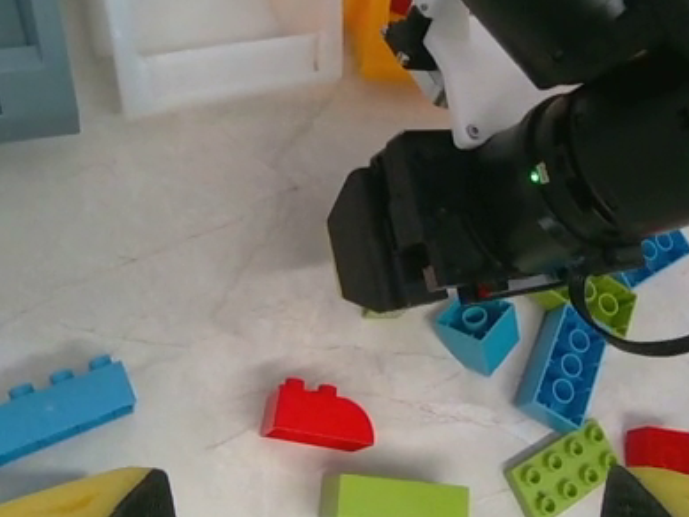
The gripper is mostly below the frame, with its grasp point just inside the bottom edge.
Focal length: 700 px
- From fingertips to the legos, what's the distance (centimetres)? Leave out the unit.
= 23.3
